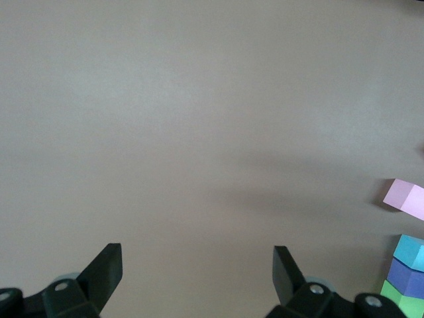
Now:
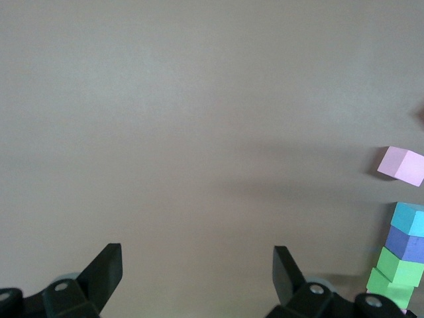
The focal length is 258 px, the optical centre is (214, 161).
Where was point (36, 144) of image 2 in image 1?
[49, 153]
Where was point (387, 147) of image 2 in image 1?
[393, 179]
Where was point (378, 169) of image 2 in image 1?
[384, 200]
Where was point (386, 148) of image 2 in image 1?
[392, 180]
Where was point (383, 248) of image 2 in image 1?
[385, 281]
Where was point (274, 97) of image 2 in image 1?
[286, 124]
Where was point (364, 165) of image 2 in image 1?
[370, 195]
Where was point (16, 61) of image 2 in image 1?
[39, 73]
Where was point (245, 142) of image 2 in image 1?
[255, 166]
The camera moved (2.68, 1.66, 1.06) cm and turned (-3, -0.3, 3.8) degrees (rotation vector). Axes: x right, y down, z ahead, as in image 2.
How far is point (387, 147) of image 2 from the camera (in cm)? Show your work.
Same point in image 1: (393, 179)
Lens distortion: small
Corrected for the turn = (393, 179) rotated by (3, 0.3, -3.8) degrees = (395, 154)
Shift in x = 395 - 387 = 8 px, too small to triangulate
Depth by eye ~ 58.5 cm
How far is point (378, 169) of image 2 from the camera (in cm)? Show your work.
Same point in image 1: (384, 200)
Lens distortion: small
Corrected for the turn = (384, 200) rotated by (3, 0.3, -3.8) degrees = (387, 175)
Shift in x = 387 - 378 = 9 px, too small to triangulate
Depth by eye ~ 59.0 cm
